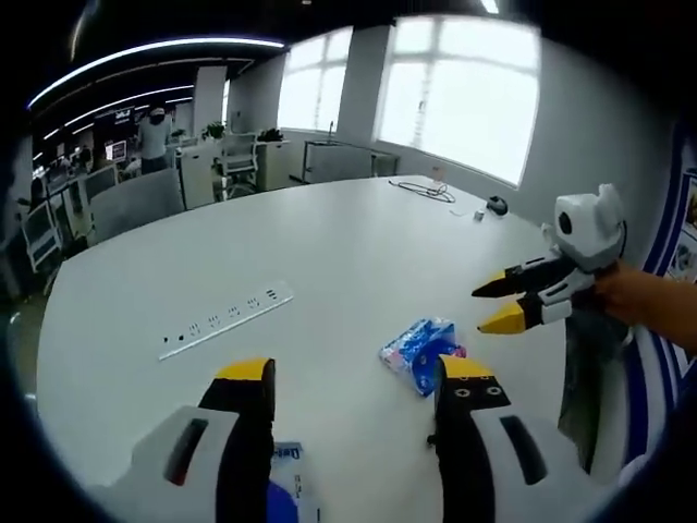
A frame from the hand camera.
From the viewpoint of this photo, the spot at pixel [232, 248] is 522 millimetres away.
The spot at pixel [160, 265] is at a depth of 417 millimetres.
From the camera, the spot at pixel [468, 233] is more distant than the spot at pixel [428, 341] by 495 millimetres.
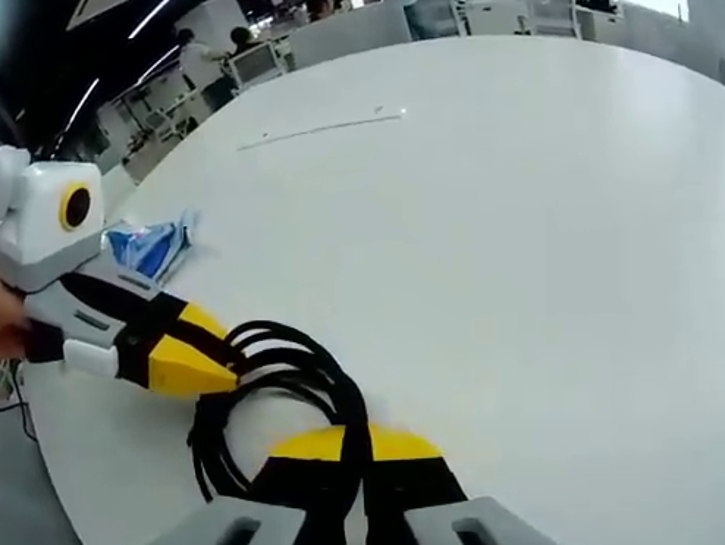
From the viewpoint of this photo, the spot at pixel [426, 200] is 228 millimetres away.
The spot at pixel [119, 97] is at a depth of 3504 millimetres.
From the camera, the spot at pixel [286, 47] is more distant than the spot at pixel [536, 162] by 2596 millimetres.
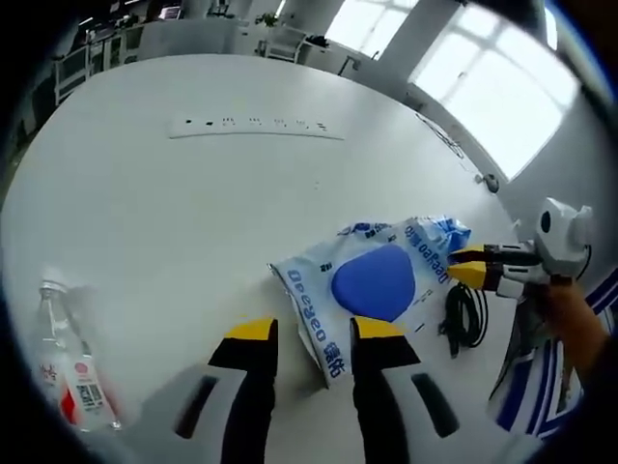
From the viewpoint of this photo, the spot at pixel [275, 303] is 149 millimetres away.
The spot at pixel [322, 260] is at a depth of 178 millimetres.
